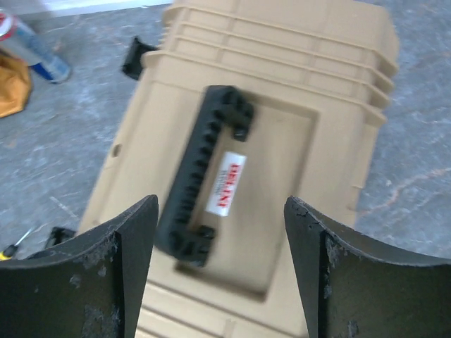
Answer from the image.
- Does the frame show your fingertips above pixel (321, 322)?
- Yes.
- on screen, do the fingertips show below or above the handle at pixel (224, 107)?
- Below.
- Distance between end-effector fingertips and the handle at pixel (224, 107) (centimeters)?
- Approximately 8.8 centimeters.
